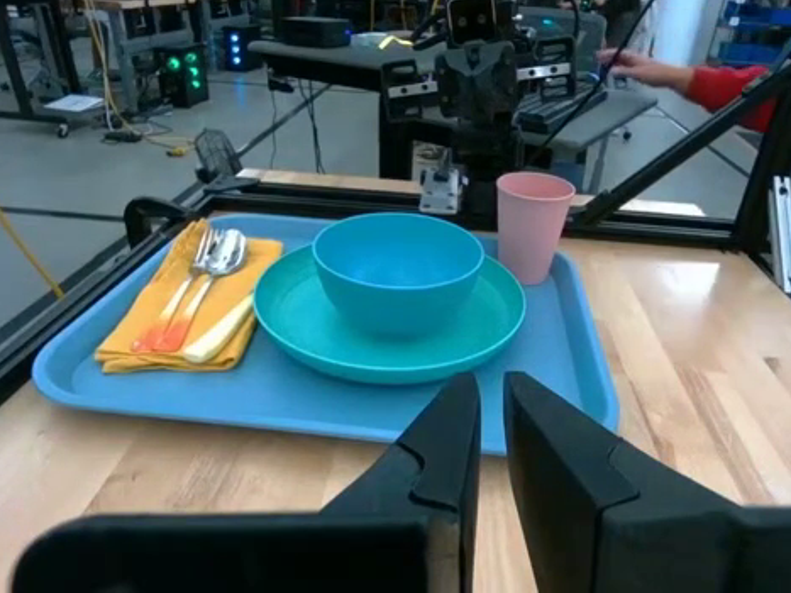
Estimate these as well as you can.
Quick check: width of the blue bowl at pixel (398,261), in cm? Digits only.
12.8
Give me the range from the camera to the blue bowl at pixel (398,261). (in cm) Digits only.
53.0
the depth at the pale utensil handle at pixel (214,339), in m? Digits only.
0.454
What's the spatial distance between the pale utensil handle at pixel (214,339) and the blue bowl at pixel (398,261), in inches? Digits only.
7.1
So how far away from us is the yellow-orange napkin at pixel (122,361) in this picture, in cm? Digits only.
43.4
